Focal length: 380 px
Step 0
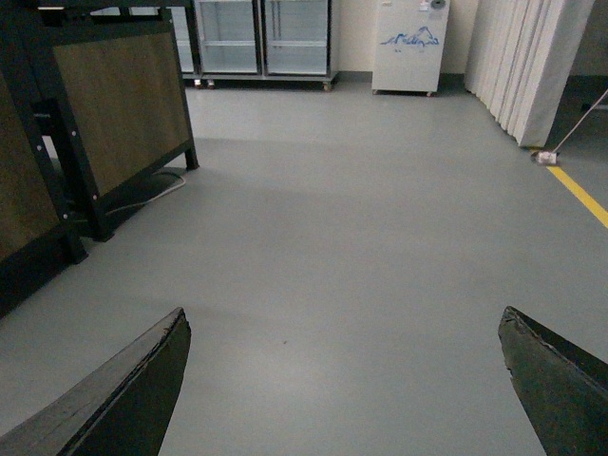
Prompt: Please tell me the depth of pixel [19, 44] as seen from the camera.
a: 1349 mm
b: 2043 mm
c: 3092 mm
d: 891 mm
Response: d: 891 mm

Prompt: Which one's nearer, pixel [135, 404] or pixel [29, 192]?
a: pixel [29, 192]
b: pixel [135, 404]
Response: b: pixel [135, 404]

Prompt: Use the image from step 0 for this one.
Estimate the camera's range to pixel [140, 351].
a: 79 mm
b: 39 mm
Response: a: 79 mm

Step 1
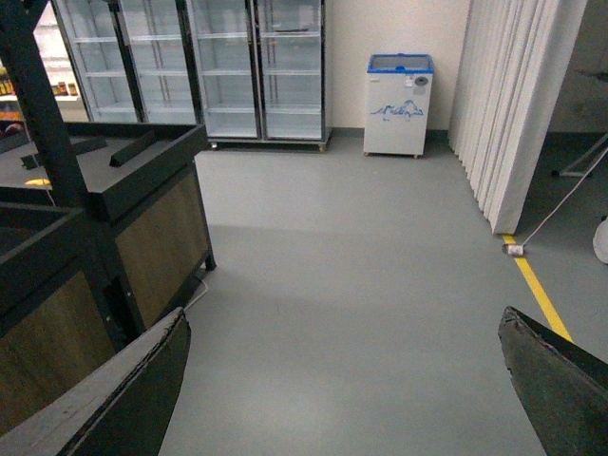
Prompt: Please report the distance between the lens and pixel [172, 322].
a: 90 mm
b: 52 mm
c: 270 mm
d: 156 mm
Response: a: 90 mm

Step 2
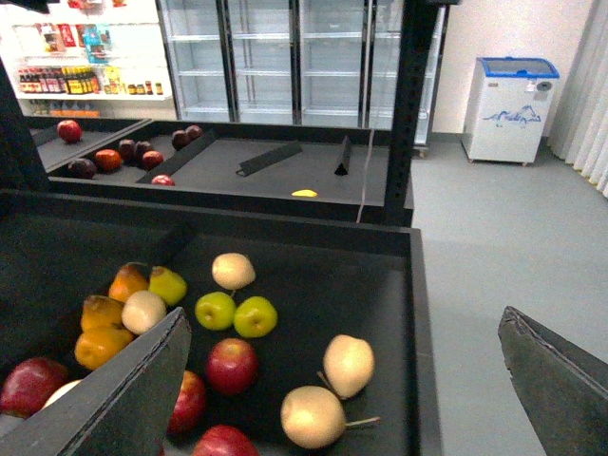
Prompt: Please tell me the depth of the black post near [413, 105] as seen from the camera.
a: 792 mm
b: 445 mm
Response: a: 792 mm

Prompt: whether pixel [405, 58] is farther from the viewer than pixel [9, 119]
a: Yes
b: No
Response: b: No

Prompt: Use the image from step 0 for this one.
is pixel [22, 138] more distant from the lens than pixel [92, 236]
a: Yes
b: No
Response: b: No

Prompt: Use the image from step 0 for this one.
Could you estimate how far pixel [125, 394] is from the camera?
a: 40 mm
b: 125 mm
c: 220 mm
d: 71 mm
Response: d: 71 mm

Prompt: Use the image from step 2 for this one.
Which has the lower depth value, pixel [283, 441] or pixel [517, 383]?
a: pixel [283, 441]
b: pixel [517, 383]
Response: b: pixel [517, 383]

